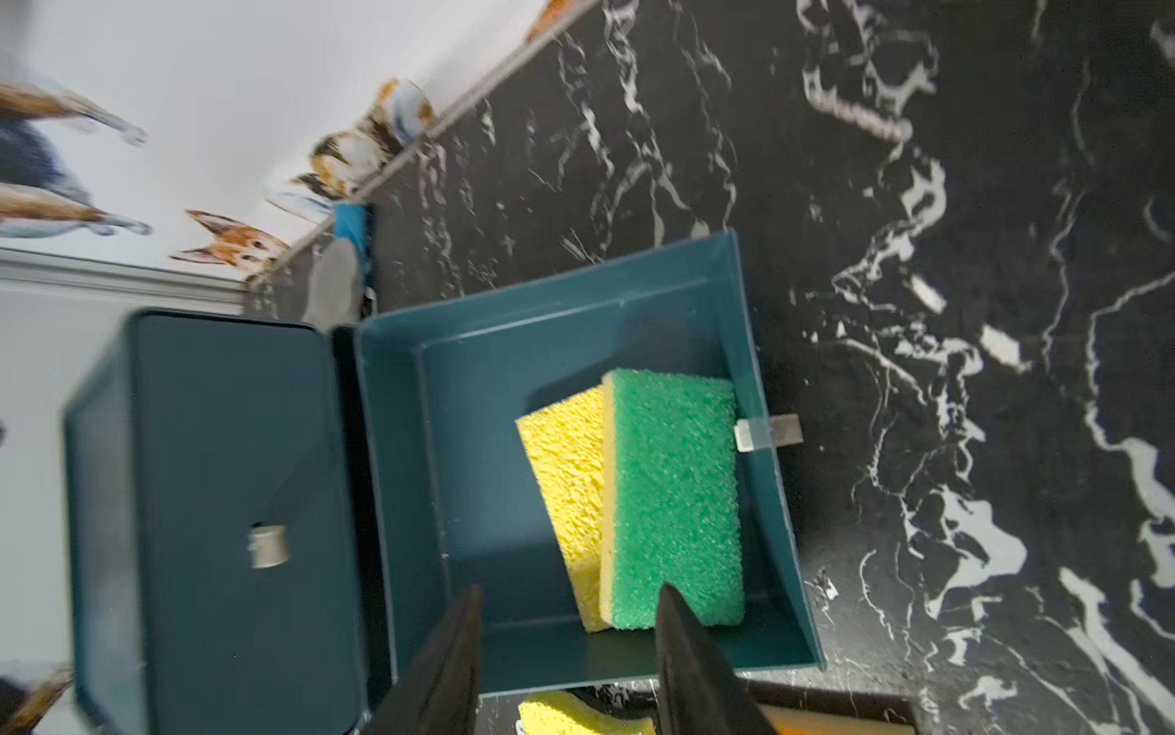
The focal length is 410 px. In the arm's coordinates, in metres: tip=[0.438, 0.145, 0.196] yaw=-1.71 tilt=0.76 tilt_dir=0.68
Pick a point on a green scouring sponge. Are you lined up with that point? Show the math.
Green scouring sponge: at (671, 493)
Going straight down, the gripper lands at: (736, 483)
Offset right in the picture ≈ -0.026 m
Offset up in the picture ≈ -0.004 m
Picture right, in the arm's axes = (cos(yaw), sin(yaw)) = (cos(-1.71), sin(-1.71)) = (-0.139, -0.990)
Picture up, in the arm's axes = (-sin(yaw), cos(yaw)) = (0.990, -0.139)
Move = offset right * picture right + offset up * picture up = -0.026 * (-0.139, -0.990) + (-0.004) * (0.990, -0.139) = (0.000, 0.026) m
Goal = tip + move = (0.438, 0.145) + (0.000, 0.026) = (0.438, 0.171) m
Length of the move = sqrt(0.000^2 + 0.026^2) = 0.026 m
Lined up (within 0.02 m)? 0.026 >= 0.02, so no
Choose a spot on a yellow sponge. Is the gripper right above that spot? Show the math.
Yellow sponge: at (560, 432)
Going straight down, the gripper lands at: (736, 483)
Offset right in the picture ≈ -0.087 m
Offset up in the picture ≈ 0.022 m
Picture right, in the arm's axes = (cos(yaw), sin(yaw)) = (cos(-1.71), sin(-1.71)) = (-0.139, -0.990)
Picture up, in the arm's axes = (-sin(yaw), cos(yaw)) = (0.990, -0.139)
Move = offset right * picture right + offset up * picture up = -0.087 * (-0.139, -0.990) + 0.022 * (0.990, -0.139) = (0.034, 0.083) m
Goal = tip + move = (0.438, 0.145) + (0.034, 0.083) = (0.472, 0.228) m
Length of the move = sqrt(0.034^2 + 0.083^2) = 0.090 m
Lined up (within 0.02 m)? 0.090 >= 0.02, so no
